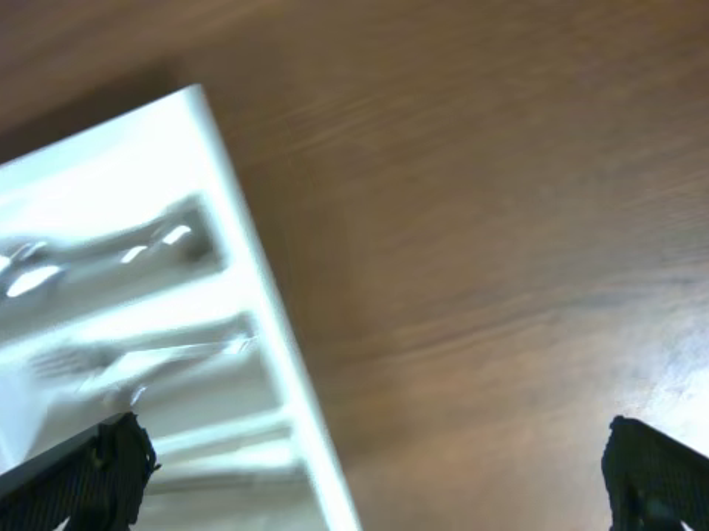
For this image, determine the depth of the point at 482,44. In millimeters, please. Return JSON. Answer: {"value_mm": 320}
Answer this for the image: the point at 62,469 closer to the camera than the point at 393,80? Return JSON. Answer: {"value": true}
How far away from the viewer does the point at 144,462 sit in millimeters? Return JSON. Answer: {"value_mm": 94}
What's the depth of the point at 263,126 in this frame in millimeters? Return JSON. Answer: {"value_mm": 366}
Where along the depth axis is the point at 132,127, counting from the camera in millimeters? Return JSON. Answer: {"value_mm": 346}
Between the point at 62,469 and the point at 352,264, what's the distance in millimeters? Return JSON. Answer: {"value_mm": 302}
